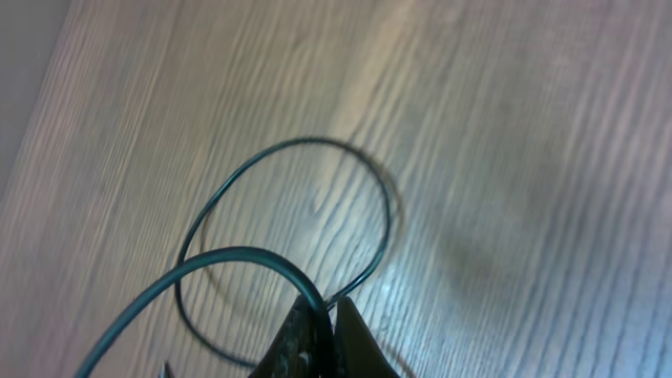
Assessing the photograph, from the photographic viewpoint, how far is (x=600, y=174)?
8.65 inches

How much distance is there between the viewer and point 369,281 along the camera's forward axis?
25.6 cm

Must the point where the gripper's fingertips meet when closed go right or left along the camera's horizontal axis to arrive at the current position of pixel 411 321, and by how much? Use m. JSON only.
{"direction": "right", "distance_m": 0.056}

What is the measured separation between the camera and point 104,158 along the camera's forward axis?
1.168 feet

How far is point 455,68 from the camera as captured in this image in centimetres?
25.7

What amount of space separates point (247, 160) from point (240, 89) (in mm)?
68

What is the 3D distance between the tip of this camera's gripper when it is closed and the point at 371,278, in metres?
0.167

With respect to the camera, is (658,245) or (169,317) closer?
(658,245)

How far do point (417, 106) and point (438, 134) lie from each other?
0.091 feet

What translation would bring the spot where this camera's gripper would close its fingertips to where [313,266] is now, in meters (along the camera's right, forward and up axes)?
(-0.015, 0.176, -0.028)

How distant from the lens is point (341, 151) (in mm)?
276

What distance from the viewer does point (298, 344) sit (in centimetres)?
6.5

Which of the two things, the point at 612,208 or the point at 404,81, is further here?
the point at 404,81

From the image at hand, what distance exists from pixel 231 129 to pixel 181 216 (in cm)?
9.4

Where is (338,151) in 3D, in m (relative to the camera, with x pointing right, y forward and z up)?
(0.005, 0.277, 0.029)

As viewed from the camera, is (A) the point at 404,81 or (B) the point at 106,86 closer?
(A) the point at 404,81

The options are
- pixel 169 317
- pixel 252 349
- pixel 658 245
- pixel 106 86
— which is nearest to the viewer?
pixel 658 245

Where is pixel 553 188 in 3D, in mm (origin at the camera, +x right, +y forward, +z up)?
(148, 227, -1)

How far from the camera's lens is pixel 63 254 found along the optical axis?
356 mm

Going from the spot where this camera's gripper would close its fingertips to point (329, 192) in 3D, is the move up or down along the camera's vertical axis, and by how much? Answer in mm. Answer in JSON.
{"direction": "up", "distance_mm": 31}

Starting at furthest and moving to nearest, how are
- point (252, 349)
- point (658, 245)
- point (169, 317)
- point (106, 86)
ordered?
point (106, 86)
point (169, 317)
point (252, 349)
point (658, 245)

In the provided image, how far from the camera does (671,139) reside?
21.1cm

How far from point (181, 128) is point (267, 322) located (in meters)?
0.199

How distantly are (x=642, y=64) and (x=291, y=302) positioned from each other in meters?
0.296

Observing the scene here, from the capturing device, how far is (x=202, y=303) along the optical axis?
297mm

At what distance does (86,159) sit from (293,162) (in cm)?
24.4

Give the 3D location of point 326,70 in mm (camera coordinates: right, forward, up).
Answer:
(-6, 289, 99)
